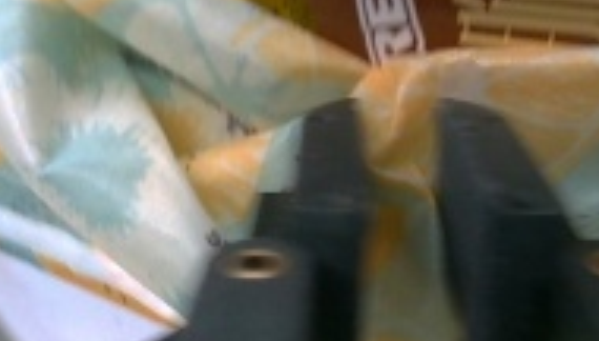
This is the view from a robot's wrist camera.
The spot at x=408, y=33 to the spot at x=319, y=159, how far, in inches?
1.0 inches
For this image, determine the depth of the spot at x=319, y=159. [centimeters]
8.5 centimeters
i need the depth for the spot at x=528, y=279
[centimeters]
7.2 centimeters
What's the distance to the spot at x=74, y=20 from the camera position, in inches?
4.5 inches
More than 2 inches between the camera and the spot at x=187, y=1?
yes
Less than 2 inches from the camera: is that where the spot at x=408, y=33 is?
no
